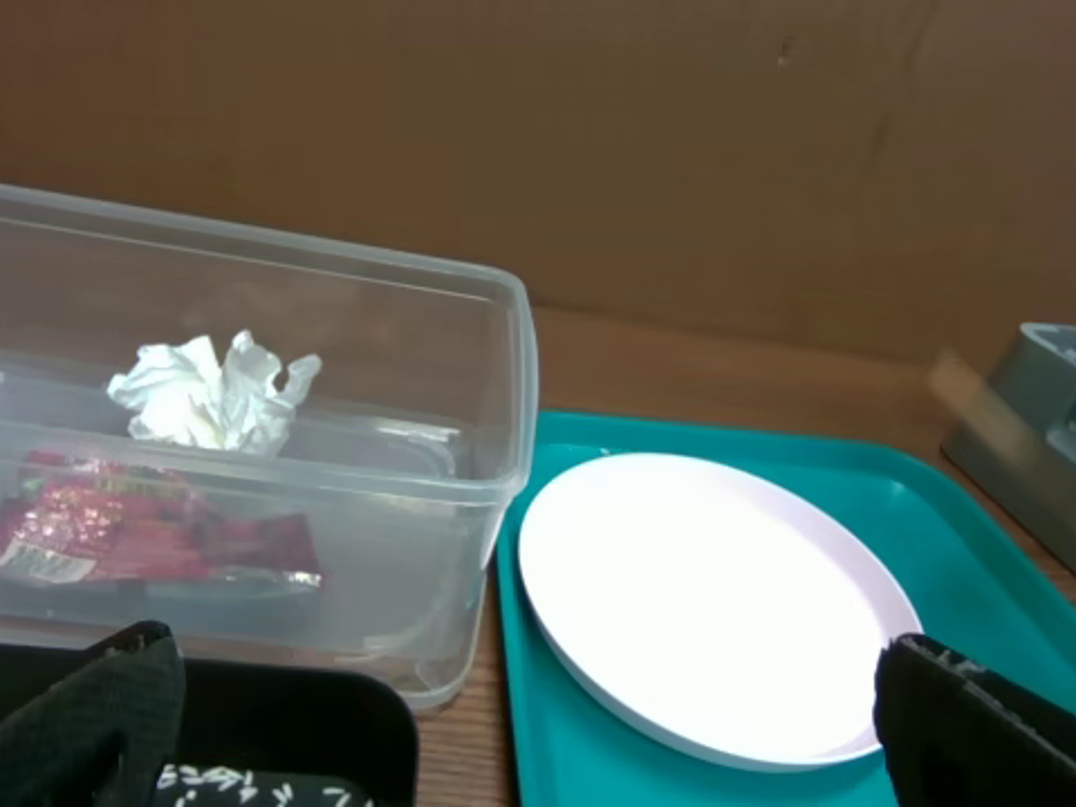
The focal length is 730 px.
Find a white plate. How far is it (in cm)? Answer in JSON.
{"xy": [718, 606], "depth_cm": 33.7}
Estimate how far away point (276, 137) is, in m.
0.544
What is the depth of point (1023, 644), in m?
0.361
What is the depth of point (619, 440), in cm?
44.5
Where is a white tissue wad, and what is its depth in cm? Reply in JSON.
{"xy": [205, 404], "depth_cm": 32.6}
